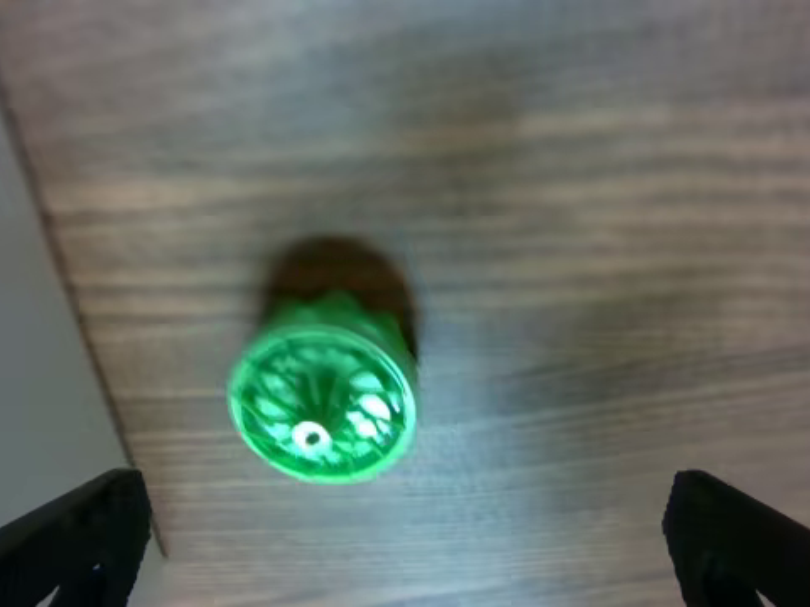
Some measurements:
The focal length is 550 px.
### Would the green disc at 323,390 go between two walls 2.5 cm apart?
No

